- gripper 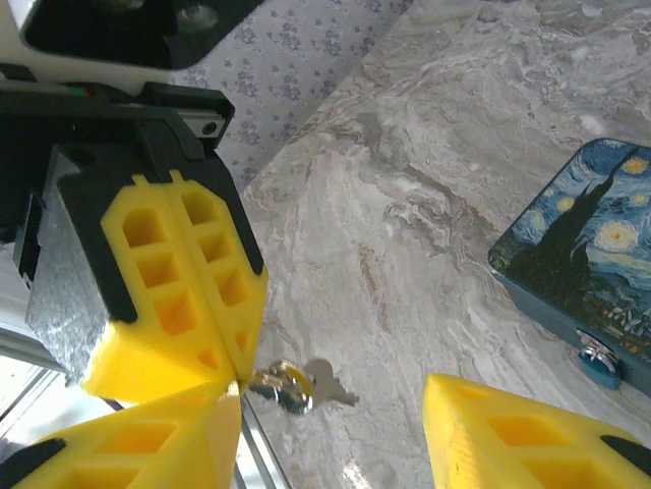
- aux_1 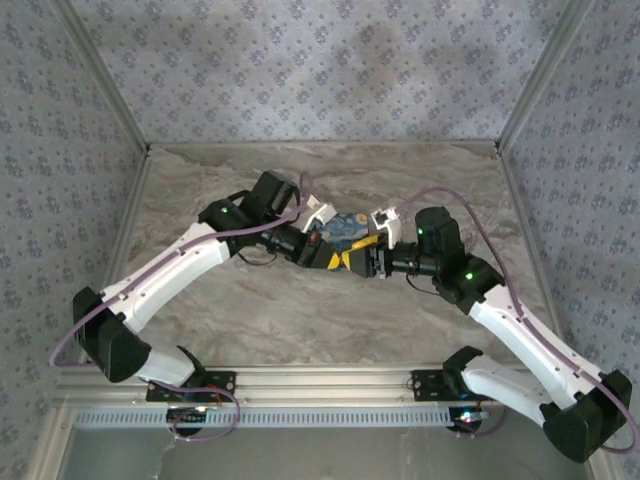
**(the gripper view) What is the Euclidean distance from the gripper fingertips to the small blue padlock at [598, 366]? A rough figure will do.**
The small blue padlock at [598, 366] is located 246 mm from the end effector's fingertips.

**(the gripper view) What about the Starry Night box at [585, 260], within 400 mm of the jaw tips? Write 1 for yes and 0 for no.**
1

